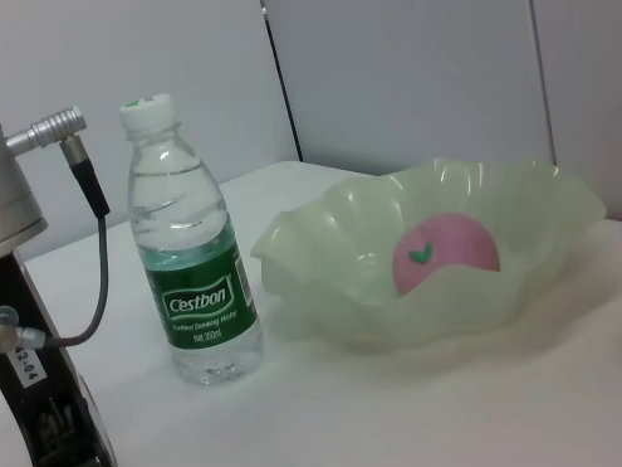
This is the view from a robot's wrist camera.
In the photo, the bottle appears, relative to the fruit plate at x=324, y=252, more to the left.
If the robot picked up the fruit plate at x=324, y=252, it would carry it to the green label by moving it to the left in the frame.
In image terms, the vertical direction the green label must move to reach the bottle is up.
